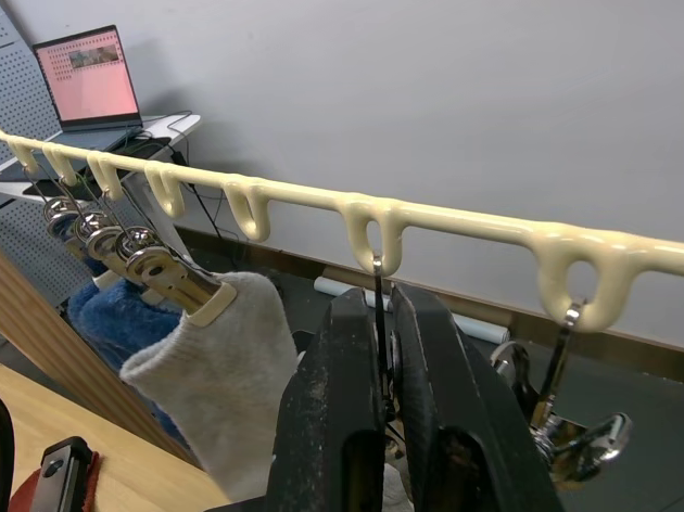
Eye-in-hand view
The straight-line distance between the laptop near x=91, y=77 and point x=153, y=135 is 24.9 centimetres.
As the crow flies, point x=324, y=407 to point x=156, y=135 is 109.4 centimetres.
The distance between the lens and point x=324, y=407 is 6.3 centimetres.
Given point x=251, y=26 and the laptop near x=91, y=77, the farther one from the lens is the laptop near x=91, y=77.
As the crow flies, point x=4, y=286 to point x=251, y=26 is 71.6 centimetres.
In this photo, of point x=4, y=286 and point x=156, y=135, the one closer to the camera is point x=4, y=286.
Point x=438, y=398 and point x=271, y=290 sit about 13.2 centimetres from each other.
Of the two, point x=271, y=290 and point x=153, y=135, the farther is point x=153, y=135.
